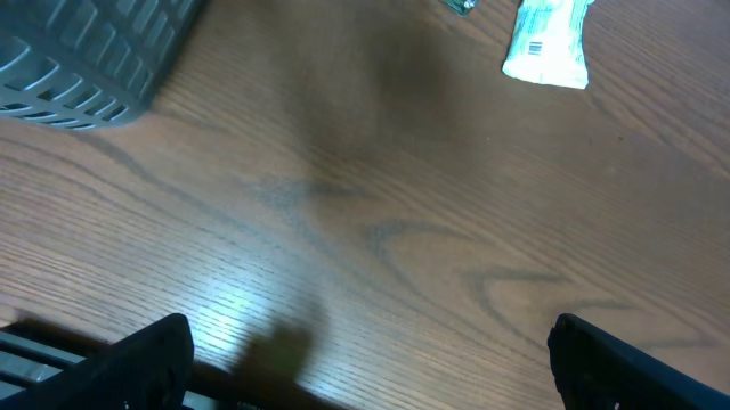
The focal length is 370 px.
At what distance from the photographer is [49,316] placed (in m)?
0.287

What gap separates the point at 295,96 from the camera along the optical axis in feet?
1.093

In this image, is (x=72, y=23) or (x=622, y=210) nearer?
(x=72, y=23)

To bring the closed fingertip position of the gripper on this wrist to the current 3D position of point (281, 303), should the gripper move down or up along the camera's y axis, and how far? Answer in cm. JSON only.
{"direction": "down", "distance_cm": 5.2}

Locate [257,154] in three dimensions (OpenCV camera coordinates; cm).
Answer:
(-9.6, -4.5, 32.5)

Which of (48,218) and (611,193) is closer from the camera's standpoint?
(48,218)

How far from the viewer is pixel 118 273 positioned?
299 mm

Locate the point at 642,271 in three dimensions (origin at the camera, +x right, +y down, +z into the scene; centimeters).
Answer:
(30.3, 7.2, 40.3)

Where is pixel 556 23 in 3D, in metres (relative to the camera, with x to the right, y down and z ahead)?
(0.179, -0.173, 0.347)

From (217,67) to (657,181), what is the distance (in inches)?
18.73

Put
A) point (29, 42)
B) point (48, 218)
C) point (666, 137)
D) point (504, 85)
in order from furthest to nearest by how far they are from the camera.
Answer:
point (666, 137) > point (504, 85) > point (48, 218) > point (29, 42)

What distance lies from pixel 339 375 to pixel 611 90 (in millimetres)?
413

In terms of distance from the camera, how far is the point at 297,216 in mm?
330

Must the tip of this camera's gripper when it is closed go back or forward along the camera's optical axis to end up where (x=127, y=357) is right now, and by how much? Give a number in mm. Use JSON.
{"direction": "back", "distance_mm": 24}

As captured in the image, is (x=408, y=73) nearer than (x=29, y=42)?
No

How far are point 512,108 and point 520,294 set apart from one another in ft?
0.621

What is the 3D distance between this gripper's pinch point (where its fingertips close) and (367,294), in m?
0.249

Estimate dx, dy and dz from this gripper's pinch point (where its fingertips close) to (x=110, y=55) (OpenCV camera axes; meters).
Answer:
(-0.147, -0.121, 0.116)

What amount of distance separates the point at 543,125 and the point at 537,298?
17.9cm

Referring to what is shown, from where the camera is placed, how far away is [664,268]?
409 millimetres

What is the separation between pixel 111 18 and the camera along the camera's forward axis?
19.8 cm

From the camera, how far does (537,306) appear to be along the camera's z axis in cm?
37.6

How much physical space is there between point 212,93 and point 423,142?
0.640ft

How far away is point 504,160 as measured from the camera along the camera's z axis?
374 mm

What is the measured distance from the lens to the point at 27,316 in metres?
0.284

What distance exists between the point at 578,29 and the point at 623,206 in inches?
7.65

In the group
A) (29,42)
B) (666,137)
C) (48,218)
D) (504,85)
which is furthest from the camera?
(666,137)
